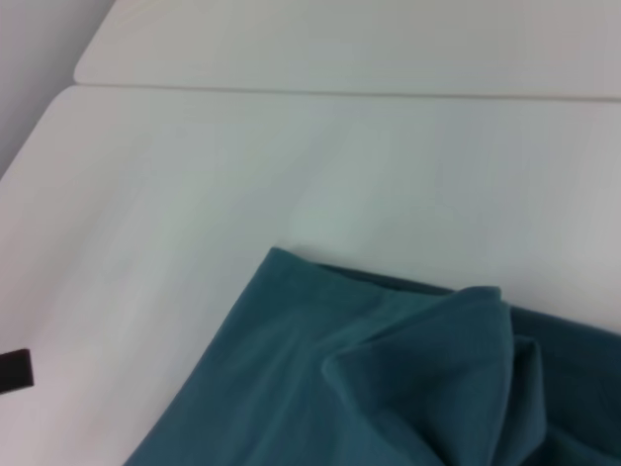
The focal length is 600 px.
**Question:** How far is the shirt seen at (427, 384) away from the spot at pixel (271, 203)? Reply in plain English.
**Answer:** The distance is about 7.5 inches.

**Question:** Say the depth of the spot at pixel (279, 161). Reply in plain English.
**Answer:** Somewhere near 17.7 inches.

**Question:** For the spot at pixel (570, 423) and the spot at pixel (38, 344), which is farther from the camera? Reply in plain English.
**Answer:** The spot at pixel (38, 344) is deeper.

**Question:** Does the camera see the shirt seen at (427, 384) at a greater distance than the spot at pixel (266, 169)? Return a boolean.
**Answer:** False

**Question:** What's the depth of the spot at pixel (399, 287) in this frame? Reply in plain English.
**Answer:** About 13.4 inches from the camera.

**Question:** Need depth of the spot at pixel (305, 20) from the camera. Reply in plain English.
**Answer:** About 20.4 inches.

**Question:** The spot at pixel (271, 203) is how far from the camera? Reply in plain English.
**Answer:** Roughly 17.0 inches from the viewpoint.

